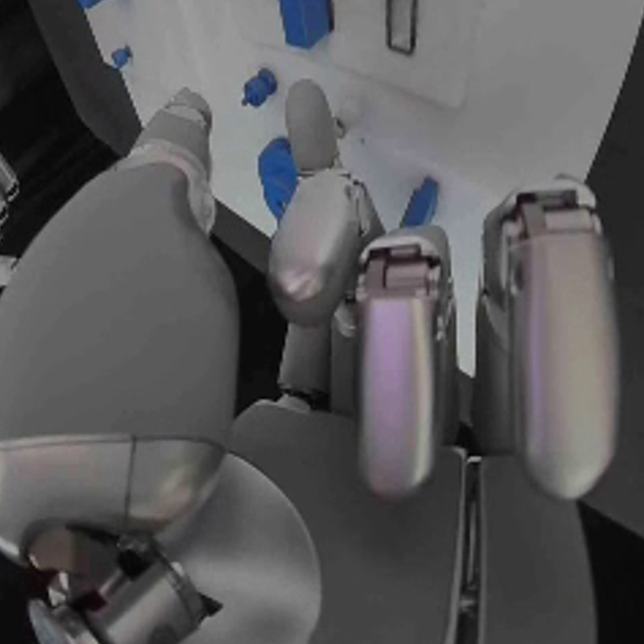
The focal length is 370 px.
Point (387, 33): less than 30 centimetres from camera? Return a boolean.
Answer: true
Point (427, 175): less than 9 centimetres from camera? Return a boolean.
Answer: false
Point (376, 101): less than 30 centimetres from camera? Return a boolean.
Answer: true
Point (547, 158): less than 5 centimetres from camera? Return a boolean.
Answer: false
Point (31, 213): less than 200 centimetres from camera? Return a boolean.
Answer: true
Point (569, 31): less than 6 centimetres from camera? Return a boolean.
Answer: false
